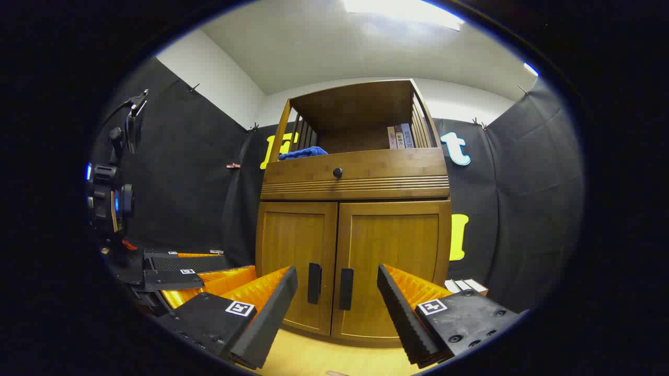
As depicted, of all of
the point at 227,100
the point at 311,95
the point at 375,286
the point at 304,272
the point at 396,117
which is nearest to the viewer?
the point at 375,286

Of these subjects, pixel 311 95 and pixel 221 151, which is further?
pixel 221 151

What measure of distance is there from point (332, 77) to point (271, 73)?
762mm

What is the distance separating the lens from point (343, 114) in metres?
0.80

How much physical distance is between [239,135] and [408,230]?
1396mm

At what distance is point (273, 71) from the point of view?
141.6 cm

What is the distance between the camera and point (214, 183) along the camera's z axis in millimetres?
909

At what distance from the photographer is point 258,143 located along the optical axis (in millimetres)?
1158

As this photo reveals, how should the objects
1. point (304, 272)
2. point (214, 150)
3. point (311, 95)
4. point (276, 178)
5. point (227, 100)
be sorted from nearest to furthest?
1. point (304, 272)
2. point (276, 178)
3. point (311, 95)
4. point (214, 150)
5. point (227, 100)

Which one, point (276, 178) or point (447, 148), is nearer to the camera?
point (276, 178)

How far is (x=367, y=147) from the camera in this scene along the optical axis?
0.86 m

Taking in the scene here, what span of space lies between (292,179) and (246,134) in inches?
43.40

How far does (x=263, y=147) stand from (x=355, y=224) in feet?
3.45

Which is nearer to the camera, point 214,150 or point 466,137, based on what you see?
point 466,137

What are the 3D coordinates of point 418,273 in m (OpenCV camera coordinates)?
(0.195, 0.220, 0.316)

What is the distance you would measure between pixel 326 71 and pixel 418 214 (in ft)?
6.71

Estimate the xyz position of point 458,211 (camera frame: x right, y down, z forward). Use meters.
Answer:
(0.685, 0.127, 0.750)

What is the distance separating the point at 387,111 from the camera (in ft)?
2.40

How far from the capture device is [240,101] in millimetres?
1368

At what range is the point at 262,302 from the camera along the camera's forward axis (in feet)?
0.25

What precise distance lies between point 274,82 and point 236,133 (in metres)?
1.18

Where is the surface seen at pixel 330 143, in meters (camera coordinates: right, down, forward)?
(-0.033, -0.321, 0.952)

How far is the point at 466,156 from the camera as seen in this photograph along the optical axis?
2.532ft
